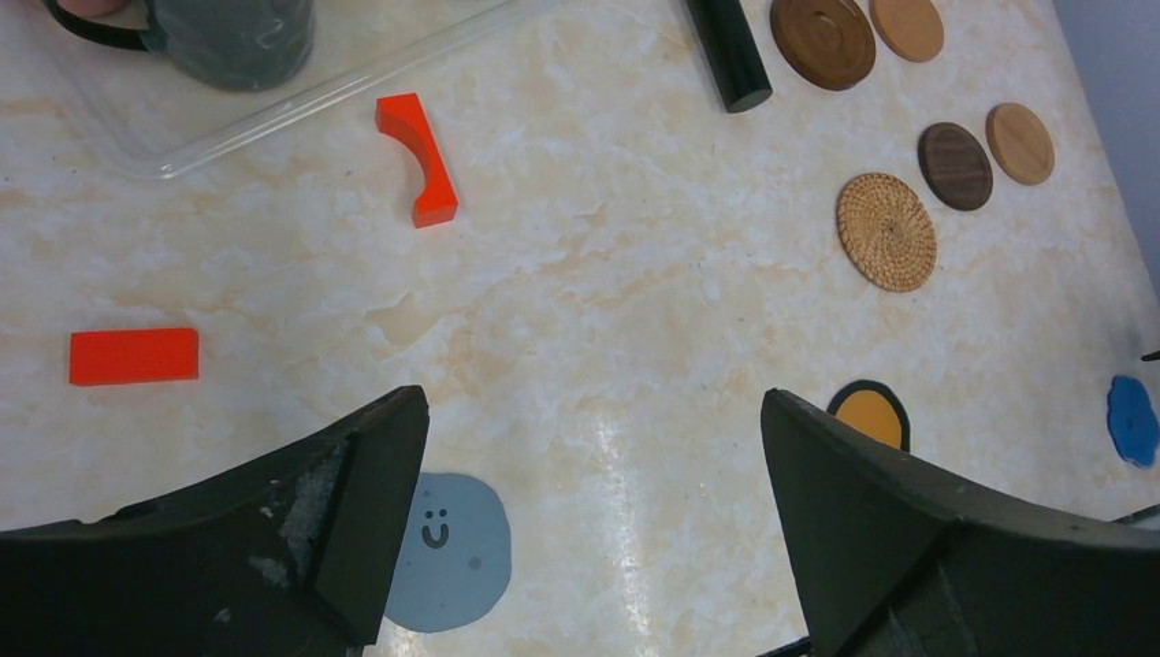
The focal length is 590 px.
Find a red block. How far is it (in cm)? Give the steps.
Position in the image: (114, 356)
Edges: (132, 329), (135, 381)
Span in the image = √((135 - 132)² + (381 - 329)²) = 52 px
Real span ≈ 2.6 cm
Depth = focal length × real span / span in the image = 590 × 2.6 / 52 = 29.5 cm
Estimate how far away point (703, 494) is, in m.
0.39
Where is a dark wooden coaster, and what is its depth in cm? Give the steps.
Position in the image: (952, 156)
Edges: (934, 124), (976, 209)
Span in the image = √((976 - 934)² + (209 - 124)²) = 95 px
Real span ≈ 8.9 cm
Depth = focal length × real span / span in the image = 590 × 8.9 / 95 = 55.3 cm
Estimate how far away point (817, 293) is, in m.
0.47
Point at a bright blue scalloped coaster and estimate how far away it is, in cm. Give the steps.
Position in the image: (1133, 427)
Edges: (1133, 378), (1133, 464)
Span in the image = 464 - 378 = 86 px
Real span ≈ 8.7 cm
Depth = focal length × real span / span in the image = 590 × 8.7 / 86 = 59.7 cm
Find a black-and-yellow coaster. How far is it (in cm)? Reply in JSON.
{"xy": [867, 407], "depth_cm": 45.6}
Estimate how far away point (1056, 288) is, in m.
0.57
